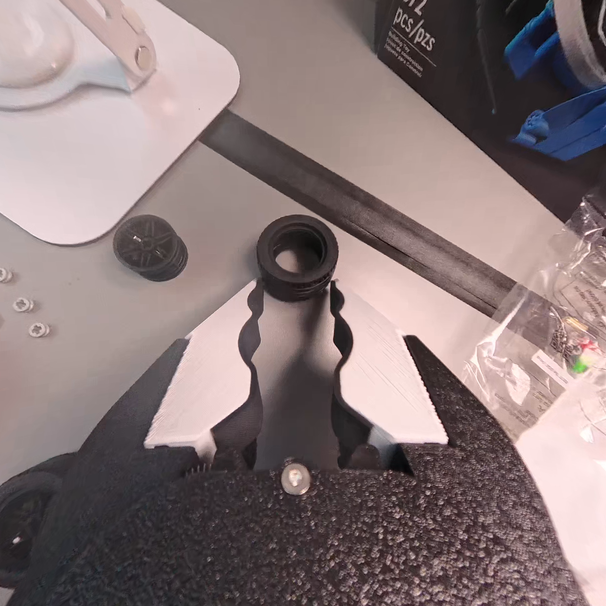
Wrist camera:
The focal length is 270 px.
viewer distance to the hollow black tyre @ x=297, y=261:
16.3 cm
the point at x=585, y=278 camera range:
16.6 cm
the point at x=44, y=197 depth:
14.8 cm
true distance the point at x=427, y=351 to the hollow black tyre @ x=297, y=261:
9.6 cm
